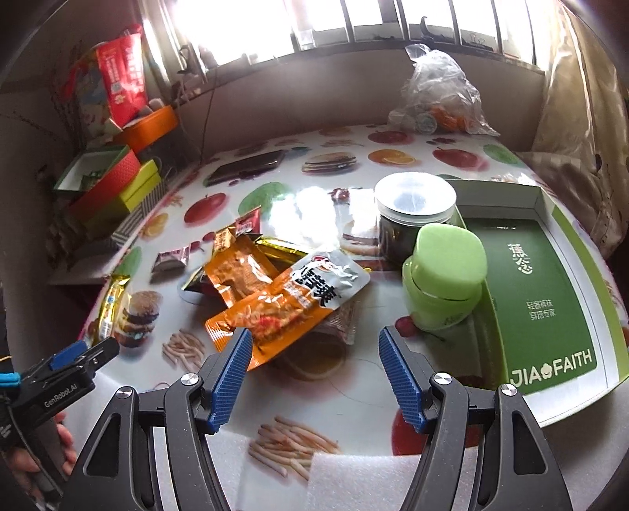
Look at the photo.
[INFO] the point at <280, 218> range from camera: 29.8 cm
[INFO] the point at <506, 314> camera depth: 14.7 cm
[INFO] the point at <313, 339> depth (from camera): 18.2 cm
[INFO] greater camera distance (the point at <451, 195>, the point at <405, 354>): the point at <451, 195>
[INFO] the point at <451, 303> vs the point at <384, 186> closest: the point at <451, 303>
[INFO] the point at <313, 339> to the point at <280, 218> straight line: 17.0 cm
